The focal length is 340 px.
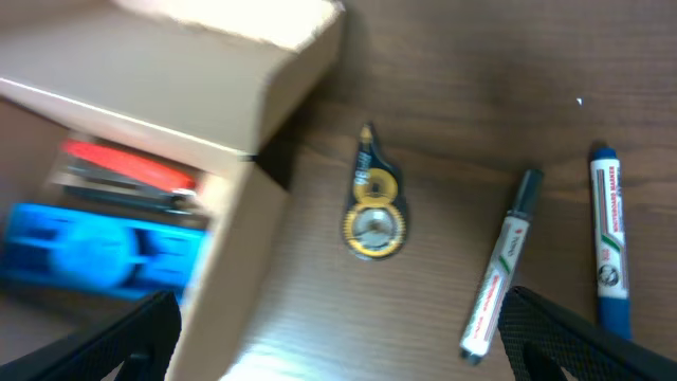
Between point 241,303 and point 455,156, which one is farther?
point 455,156

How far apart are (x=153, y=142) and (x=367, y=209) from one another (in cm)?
14.1

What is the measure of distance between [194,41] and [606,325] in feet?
1.11

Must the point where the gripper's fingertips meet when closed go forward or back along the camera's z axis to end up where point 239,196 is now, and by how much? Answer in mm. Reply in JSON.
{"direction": "forward", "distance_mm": 71}

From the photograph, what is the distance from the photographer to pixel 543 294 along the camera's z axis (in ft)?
0.77

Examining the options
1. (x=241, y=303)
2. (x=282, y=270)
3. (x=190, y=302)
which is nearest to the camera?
(x=190, y=302)

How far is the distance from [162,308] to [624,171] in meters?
0.30

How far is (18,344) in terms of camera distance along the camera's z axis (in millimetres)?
241

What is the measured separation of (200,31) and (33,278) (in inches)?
8.43

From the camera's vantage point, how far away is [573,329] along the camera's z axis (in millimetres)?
69

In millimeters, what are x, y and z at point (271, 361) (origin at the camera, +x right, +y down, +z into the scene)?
(-44, 119, 237)

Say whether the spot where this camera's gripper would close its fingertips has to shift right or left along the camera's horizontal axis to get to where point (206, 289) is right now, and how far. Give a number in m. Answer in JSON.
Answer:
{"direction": "left", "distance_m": 0.059}

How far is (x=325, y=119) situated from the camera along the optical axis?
0.27 meters

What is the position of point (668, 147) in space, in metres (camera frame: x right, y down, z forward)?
(0.242, -0.030, 0.248)

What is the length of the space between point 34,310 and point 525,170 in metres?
0.37

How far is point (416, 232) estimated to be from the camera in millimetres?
247

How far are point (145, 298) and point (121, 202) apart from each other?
200 mm

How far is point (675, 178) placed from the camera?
243mm

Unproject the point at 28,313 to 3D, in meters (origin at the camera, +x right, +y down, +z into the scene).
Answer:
(-0.223, 0.090, 0.246)

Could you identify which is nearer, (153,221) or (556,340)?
(556,340)

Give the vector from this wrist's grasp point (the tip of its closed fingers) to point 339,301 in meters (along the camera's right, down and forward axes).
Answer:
(0.003, 0.044, 0.147)

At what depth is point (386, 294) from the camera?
24.0 cm

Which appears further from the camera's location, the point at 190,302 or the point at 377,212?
the point at 377,212

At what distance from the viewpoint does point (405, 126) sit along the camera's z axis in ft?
0.86

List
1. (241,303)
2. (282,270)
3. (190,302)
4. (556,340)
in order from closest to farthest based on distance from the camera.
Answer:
(556,340) → (190,302) → (241,303) → (282,270)

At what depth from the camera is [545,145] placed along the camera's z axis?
25.3 cm

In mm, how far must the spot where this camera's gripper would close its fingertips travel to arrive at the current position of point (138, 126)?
142
